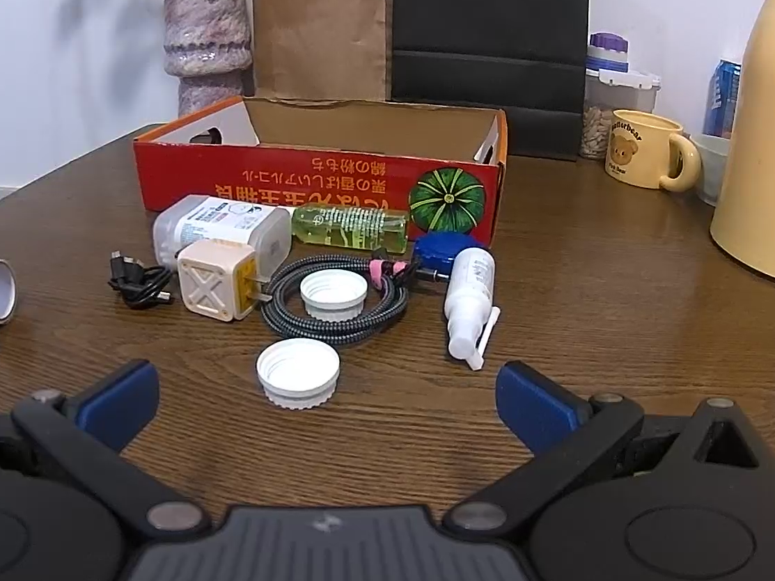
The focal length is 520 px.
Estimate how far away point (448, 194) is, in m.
0.39
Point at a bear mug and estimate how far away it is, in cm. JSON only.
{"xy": [645, 158], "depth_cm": 52.3}
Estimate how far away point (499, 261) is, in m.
0.38
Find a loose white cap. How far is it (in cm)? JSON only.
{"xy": [299, 373], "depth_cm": 25.0}
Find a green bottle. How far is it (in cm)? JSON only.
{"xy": [351, 224], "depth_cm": 38.9}
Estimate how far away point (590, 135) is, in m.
0.62
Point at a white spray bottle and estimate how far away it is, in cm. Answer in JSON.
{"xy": [469, 300], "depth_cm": 28.8}
